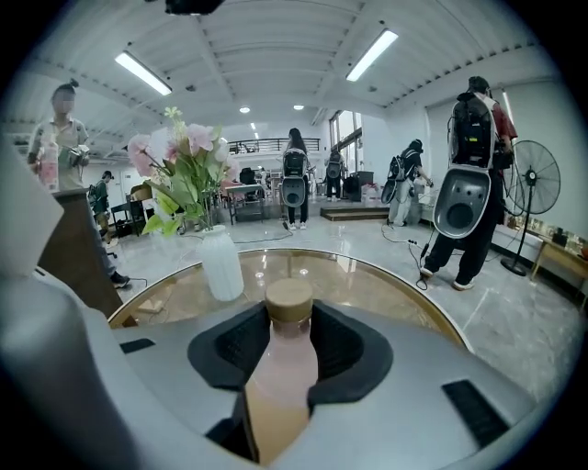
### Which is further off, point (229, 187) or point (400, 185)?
point (229, 187)

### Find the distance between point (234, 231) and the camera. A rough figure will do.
around 2.2 meters

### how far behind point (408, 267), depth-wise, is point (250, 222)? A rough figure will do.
around 1.8 meters

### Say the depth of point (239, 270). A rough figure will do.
around 0.2 meters

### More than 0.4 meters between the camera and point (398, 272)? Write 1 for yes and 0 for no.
1

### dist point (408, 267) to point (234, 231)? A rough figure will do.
around 2.3 meters

